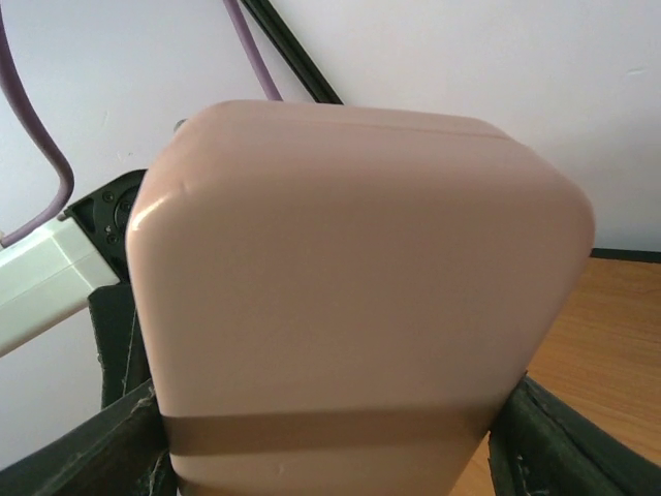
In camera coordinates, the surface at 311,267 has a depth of 61 millimetres.
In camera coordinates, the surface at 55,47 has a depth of 579 millimetres.
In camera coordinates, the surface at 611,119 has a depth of 370 millimetres.
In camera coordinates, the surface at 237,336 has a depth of 66 millimetres.
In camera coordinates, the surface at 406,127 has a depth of 65 millimetres.
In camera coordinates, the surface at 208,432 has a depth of 77 millimetres.
